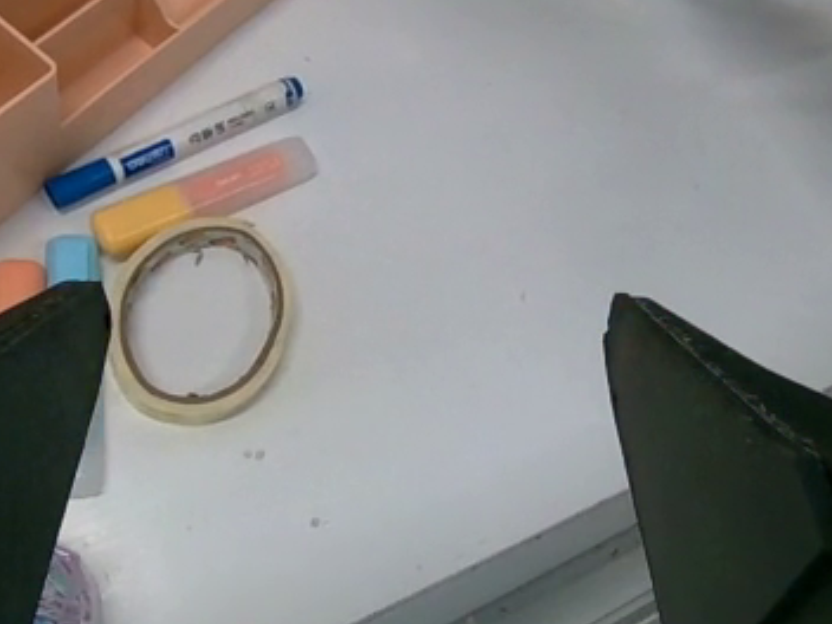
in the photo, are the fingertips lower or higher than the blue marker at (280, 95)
Lower.

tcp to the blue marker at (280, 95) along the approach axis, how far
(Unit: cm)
Roughly 27.7 cm.

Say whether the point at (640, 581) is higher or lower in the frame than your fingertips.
Lower.

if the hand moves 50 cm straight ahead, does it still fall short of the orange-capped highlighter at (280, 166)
No.

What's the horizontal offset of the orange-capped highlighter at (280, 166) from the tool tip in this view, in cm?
5.1 cm left.

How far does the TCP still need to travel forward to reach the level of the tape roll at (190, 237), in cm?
Roughly 18.9 cm.

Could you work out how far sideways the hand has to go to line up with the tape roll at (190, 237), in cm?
9.1 cm left.

